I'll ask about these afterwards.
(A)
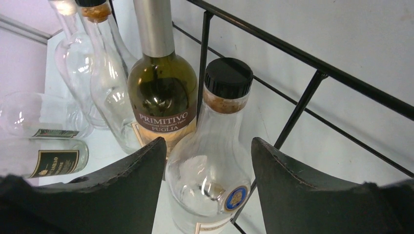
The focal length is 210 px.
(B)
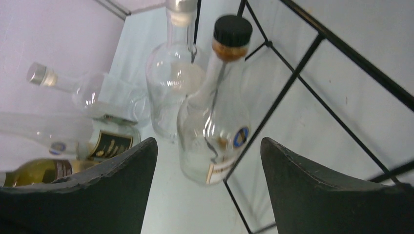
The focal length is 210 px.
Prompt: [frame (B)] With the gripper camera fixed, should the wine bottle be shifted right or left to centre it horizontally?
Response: Right.

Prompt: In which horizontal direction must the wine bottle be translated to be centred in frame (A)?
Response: Right.

